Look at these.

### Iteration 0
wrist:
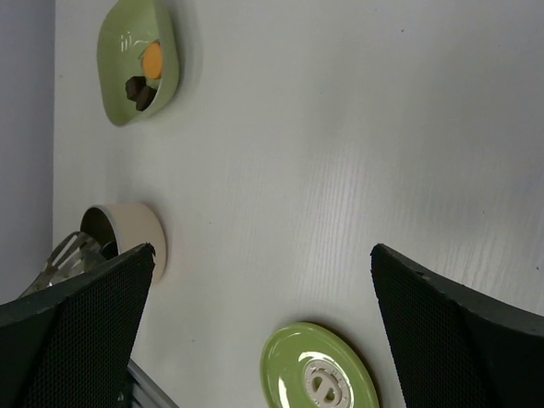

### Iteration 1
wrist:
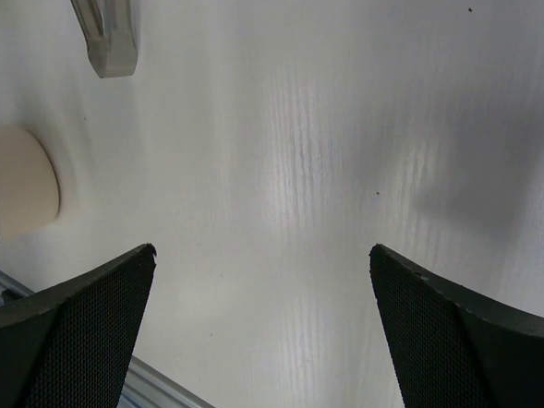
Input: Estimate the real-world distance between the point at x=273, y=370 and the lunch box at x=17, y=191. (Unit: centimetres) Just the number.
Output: 28.0
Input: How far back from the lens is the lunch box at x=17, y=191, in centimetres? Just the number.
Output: 32.9
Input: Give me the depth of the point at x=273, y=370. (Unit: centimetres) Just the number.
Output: 26.6
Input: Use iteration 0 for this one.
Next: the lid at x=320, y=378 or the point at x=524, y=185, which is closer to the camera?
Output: point at x=524, y=185
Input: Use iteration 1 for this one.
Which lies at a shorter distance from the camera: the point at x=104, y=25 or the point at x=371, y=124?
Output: point at x=371, y=124
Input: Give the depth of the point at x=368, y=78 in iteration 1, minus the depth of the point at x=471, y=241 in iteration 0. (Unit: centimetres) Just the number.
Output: -6.1
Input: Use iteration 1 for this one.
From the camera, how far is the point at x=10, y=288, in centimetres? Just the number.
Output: 56.3
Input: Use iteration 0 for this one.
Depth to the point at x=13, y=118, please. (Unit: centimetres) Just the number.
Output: 68.2
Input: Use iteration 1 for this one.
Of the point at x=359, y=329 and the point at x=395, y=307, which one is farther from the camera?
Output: point at x=359, y=329
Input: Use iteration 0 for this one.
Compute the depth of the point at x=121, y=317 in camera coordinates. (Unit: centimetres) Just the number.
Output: 12.0
